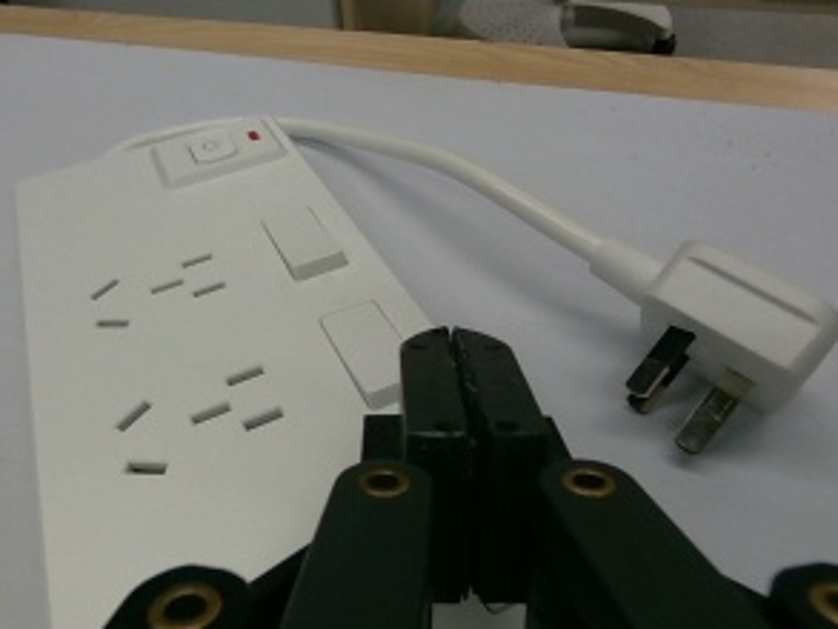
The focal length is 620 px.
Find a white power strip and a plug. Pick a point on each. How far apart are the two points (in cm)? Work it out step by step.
White power strip: pixel (221, 313), depth ≈ 14.3 cm
Plug: pixel (739, 324), depth ≈ 12.4 cm
Difference in the image plane ≈ 10.9 cm
Depth difference = 14.3 - 12.4 = 1.9 cm
Straight-line distance = √(difference in the image plane² + depth difference²) = √(10.9² + 1.9²) = 11.1 cm
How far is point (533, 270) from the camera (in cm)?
18.7
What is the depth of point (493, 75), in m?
0.309
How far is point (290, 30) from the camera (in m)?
0.368
